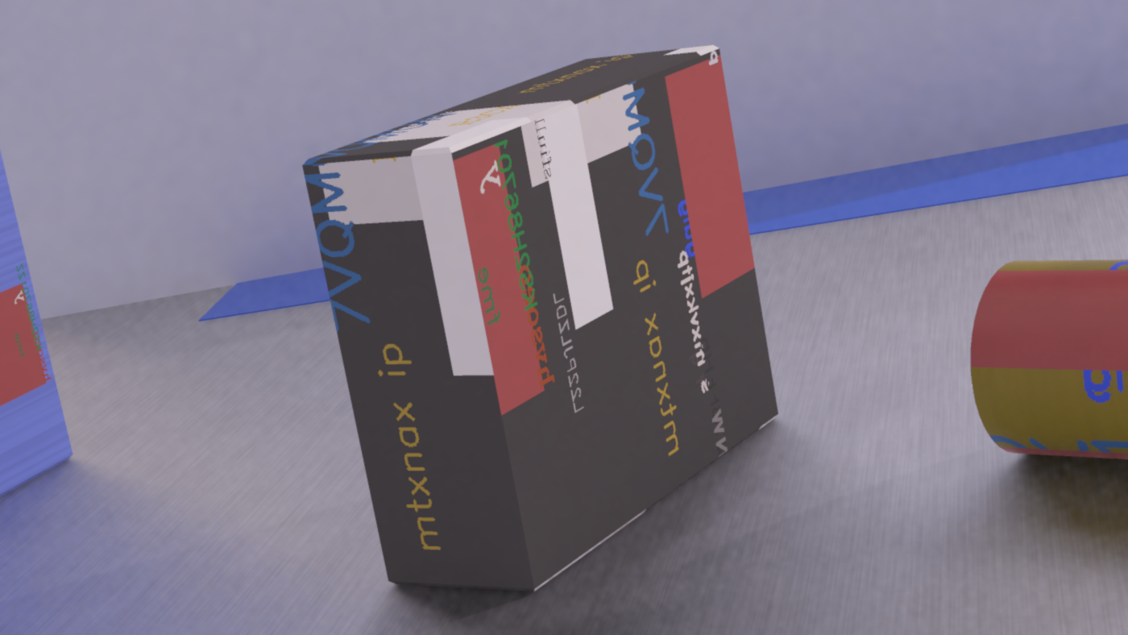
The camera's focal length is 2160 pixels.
the spot at (237, 14) to the spot at (769, 22) straight line (millimeters): 158
the spot at (159, 535) camera distance (millimeters): 415
the box at (543, 313) camera range (millimeters): 350
the spot at (732, 422) vs the spot at (233, 89) closest: spot at (732, 422)
the spot at (754, 288) distance to camera (millimeters): 411
range to the spot at (149, 17) (millimeters): 638
